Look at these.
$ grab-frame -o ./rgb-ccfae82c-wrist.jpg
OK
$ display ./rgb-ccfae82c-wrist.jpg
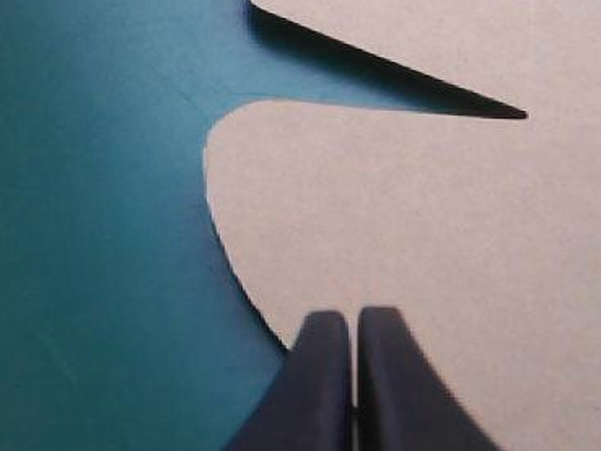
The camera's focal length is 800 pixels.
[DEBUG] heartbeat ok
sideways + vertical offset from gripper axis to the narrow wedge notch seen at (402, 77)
right 1.8 centimetres, then up 0.5 centimetres

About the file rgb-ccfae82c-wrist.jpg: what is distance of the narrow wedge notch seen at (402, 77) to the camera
25.5 centimetres

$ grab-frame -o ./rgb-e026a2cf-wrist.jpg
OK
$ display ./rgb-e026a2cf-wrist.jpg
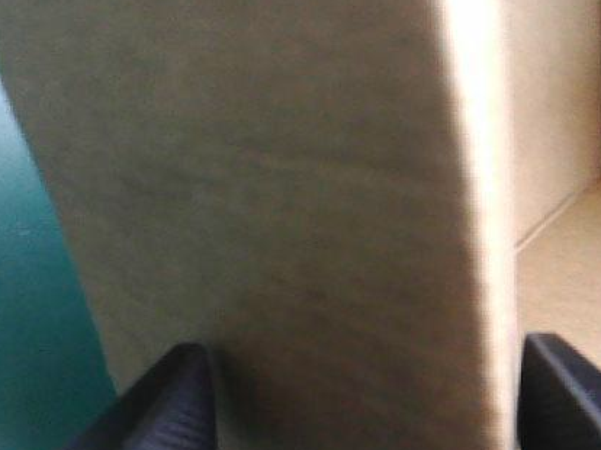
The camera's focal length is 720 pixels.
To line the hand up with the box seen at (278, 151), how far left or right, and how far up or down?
left 1.2 centimetres, then up 4.6 centimetres

